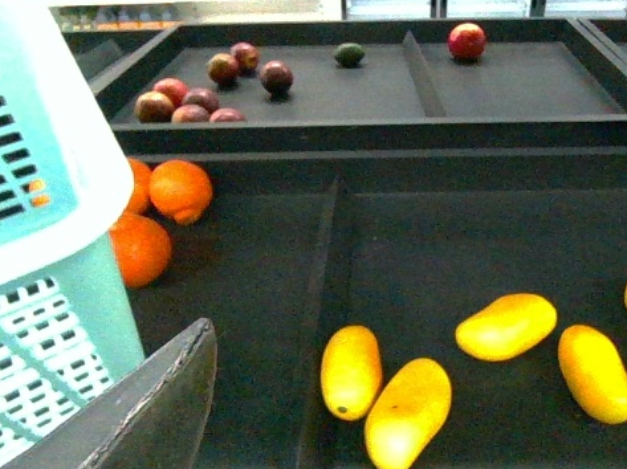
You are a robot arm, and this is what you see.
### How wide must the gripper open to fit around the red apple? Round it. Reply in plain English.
That'd be about 0.1m.

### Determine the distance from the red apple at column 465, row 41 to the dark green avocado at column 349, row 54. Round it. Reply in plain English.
Approximately 0.3m.

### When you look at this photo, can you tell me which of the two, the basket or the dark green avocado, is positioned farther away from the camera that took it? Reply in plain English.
I think the dark green avocado.

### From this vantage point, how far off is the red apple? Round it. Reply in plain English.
Roughly 1.4m from the viewpoint.

